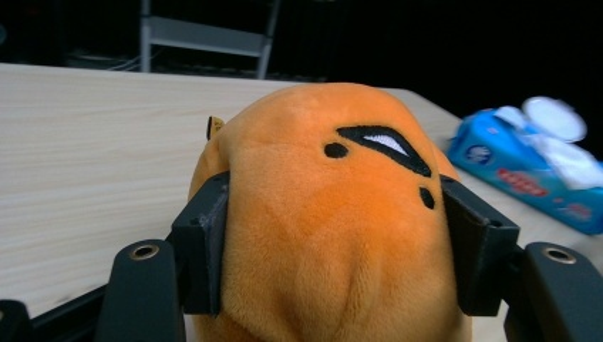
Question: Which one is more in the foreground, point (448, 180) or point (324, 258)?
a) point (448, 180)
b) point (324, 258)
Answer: b) point (324, 258)

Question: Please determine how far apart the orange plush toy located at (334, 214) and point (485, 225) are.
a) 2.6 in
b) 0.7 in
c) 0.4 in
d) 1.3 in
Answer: d) 1.3 in

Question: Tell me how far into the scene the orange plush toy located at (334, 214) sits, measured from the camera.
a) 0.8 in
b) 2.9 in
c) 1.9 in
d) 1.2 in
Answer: b) 2.9 in

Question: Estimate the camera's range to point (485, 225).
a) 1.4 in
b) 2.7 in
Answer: b) 2.7 in

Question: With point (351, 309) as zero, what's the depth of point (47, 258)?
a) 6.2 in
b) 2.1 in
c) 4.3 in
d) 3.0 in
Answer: c) 4.3 in

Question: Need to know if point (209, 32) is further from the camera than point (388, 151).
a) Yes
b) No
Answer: a) Yes

